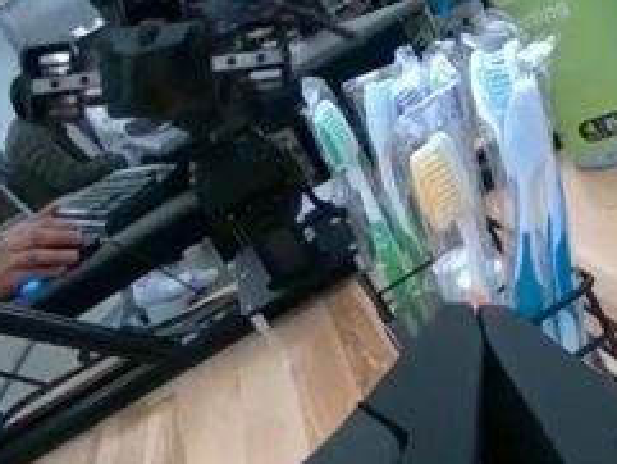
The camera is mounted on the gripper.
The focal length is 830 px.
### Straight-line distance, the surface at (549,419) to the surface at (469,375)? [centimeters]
1.1 centimeters

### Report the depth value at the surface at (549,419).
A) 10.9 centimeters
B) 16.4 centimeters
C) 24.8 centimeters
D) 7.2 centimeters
D

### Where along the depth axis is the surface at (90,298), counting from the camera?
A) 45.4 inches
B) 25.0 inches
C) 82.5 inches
A

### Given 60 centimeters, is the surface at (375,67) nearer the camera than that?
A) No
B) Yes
A

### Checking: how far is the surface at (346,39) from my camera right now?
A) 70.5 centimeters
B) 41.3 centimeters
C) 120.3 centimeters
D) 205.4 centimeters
C

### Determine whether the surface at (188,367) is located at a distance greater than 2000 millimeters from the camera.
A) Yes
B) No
B

